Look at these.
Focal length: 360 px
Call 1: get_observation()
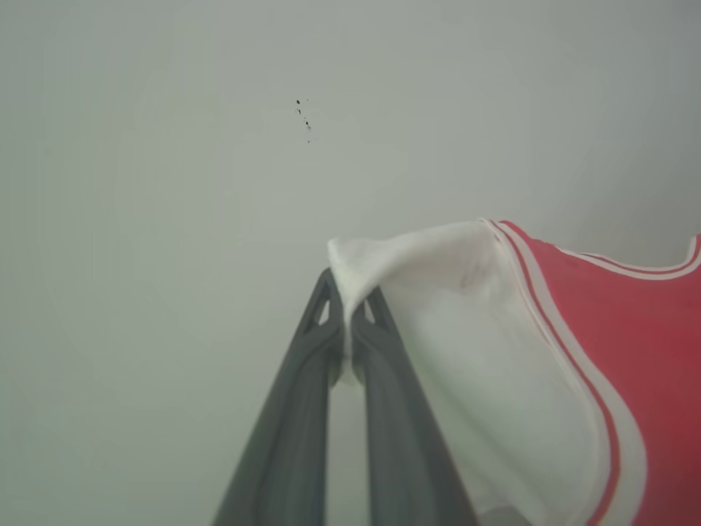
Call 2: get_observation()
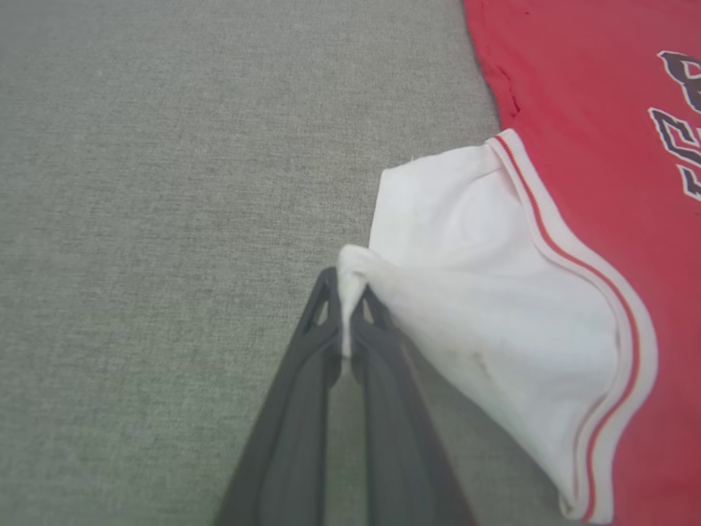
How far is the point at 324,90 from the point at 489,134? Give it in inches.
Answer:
around 3.6 inches
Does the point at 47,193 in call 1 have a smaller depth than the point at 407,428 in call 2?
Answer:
nope
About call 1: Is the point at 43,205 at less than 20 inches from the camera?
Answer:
yep
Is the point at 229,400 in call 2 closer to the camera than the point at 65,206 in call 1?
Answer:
yep
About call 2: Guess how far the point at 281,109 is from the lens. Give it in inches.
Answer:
around 7.3 inches
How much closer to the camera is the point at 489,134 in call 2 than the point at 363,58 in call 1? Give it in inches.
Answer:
9.2 inches
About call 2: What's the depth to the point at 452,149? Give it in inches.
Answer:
around 6.9 inches
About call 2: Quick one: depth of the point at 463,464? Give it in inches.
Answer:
around 4.7 inches
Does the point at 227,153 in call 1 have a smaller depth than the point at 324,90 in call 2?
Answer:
nope
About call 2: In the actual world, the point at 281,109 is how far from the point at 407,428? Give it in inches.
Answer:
around 6.8 inches
